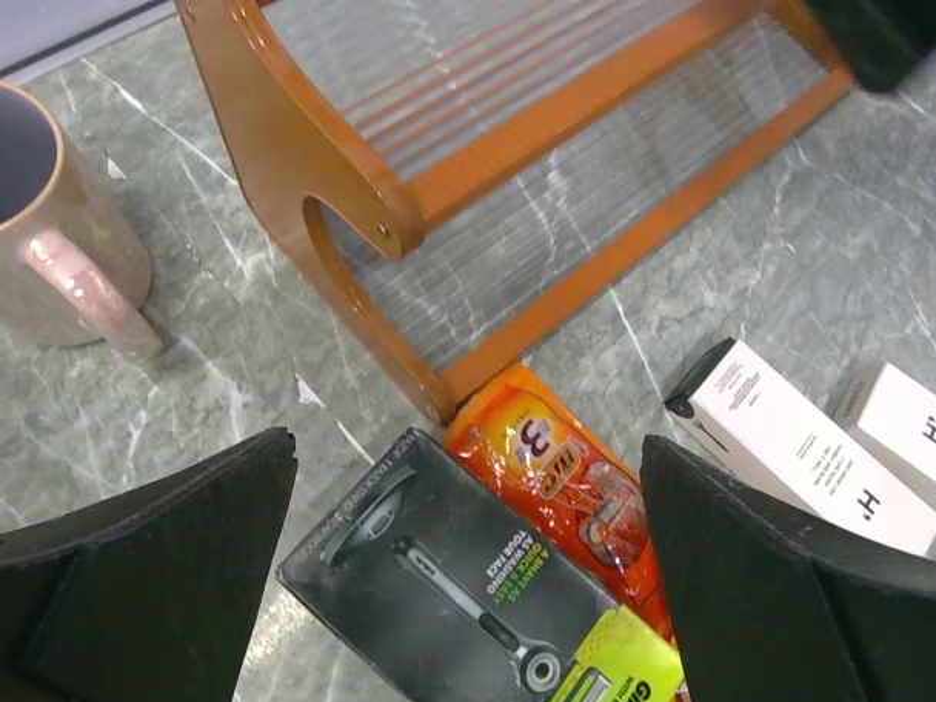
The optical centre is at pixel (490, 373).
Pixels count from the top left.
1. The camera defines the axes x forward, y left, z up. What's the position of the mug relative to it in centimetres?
(26.2, 18.4, 5.1)
